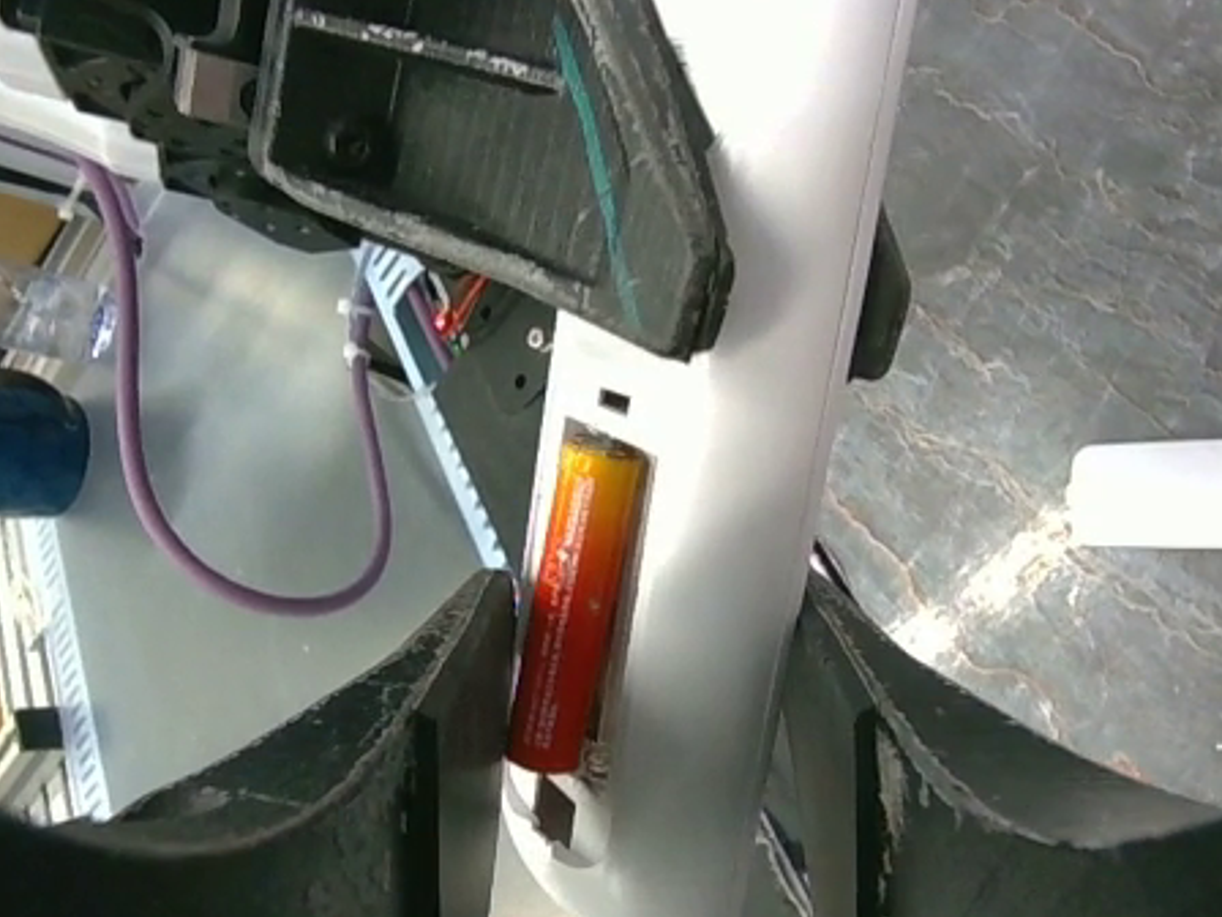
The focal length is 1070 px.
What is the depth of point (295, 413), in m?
0.551
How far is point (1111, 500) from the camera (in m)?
0.282
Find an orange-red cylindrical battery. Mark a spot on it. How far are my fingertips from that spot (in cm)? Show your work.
Where the fingertips would meet: pixel (644, 588), depth ≈ 14.9 cm
Orange-red cylindrical battery: pixel (595, 503), depth ≈ 12.9 cm
Forward = object depth - fingertip depth = 12.9 - 14.9 = -2.0 cm
Right of the fingertips ≈ -0.6 cm
Down from the fingertips ≈ -1.3 cm
Distance = √(forward² + right² + down²) = √((-2.0)² + (-0.6)² + (-1.3)²) = 2.5 cm
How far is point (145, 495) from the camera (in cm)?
35.3
